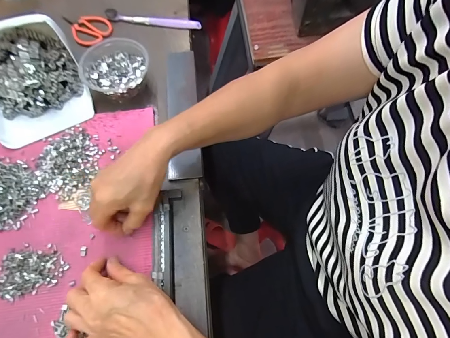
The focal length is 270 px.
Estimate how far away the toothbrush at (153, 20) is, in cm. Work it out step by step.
Opposite edges: (105, 14), (201, 26)
Real span across the view ≈ 18.5 cm
Apparent span = sqrt((201 - 105)^2 + (26 - 14)^2) = 97 px
Depth = focal length * real span / apparent span = 270 * 18.5 / 97 = 51.5 cm
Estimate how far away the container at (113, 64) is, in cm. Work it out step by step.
Opposite edges: (78, 68), (148, 68)
Real span across the view ≈ 11.3 cm
Apparent span = 148 - 78 = 70 px
Depth = focal length * real span / apparent span = 270 * 11.3 / 70 = 43.6 cm
